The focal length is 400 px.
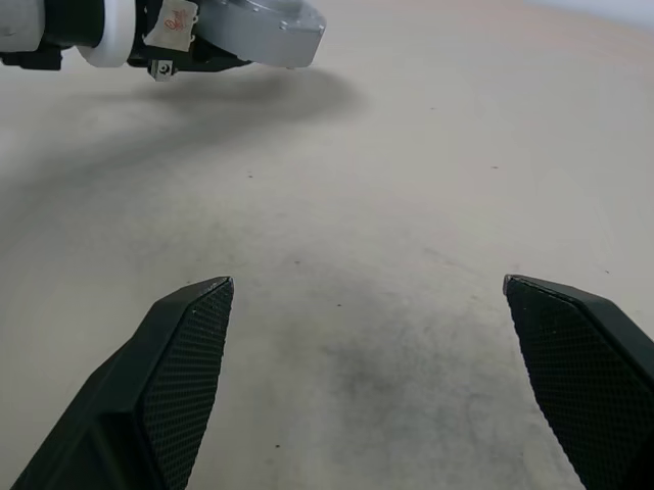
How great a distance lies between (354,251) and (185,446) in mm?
146

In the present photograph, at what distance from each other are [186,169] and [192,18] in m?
0.085

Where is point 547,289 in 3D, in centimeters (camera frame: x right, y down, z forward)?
(4.7, 1.0, 8.6)

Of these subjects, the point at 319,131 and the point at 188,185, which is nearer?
the point at 188,185

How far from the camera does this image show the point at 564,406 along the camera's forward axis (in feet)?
0.258

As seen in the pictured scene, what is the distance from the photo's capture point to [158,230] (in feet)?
0.685

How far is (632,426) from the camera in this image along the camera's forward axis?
62mm

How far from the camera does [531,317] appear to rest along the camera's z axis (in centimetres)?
9.1

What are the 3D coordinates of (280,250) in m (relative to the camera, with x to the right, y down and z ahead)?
(-0.022, 0.003, 0.206)

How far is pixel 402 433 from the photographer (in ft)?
0.492

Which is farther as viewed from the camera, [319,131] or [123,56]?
[319,131]

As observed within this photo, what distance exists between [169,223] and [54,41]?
105mm

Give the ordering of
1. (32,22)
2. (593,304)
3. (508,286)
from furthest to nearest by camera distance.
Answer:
1. (32,22)
2. (508,286)
3. (593,304)

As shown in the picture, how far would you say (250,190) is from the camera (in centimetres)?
23.9

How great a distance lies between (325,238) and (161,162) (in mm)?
114

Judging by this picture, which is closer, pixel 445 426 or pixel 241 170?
pixel 445 426

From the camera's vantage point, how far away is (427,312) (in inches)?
7.34

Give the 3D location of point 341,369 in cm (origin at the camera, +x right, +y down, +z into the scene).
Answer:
(0.7, 5.0, 16.3)

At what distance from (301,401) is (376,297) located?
61 millimetres

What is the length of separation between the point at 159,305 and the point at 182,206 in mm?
154

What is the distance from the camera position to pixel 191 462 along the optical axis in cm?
7.4

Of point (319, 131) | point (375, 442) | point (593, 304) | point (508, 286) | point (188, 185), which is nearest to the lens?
point (593, 304)

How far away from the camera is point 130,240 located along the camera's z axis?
202mm
